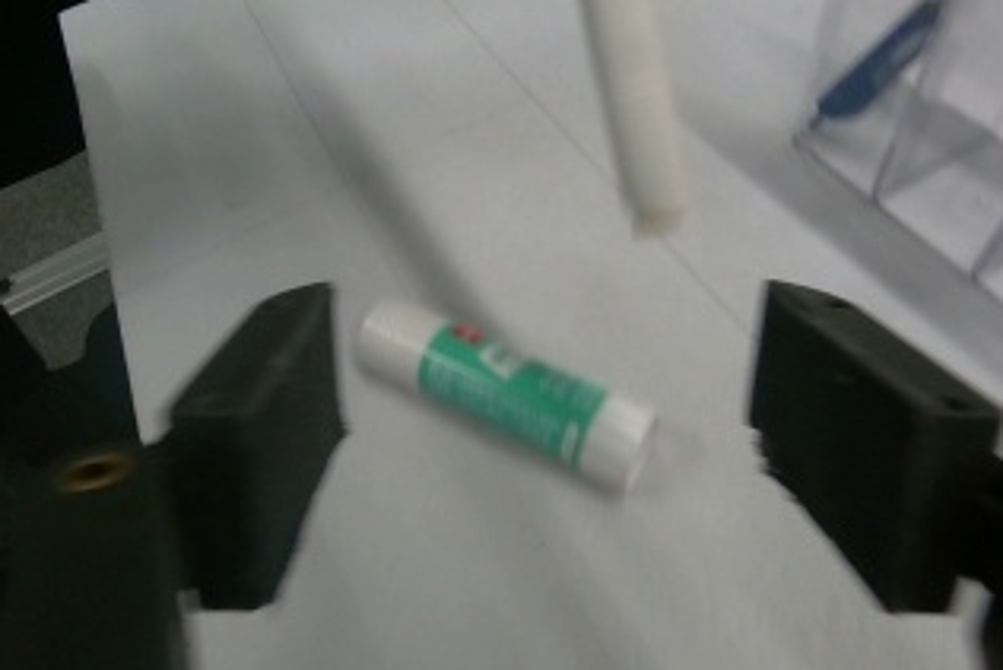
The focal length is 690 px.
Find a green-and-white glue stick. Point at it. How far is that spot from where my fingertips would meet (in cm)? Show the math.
Where the fingertips would meet: pixel (539, 331), depth: about 11.2 cm
Green-and-white glue stick: pixel (506, 395), depth: about 20.3 cm
Ahead = object depth - fingertip depth = 20.3 - 11.2 = 9.1 cm
Right of the fingertips: about -0.2 cm
Down from the fingertips: about 2.4 cm
Distance = sqrt(ahead^2 + right^2 + down^2) = sqrt(9.1^2 + (-0.2)^2 + 2.4^2) = 9.4 cm
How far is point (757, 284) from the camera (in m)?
0.237
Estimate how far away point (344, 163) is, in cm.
30.8
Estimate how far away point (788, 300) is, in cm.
9.3
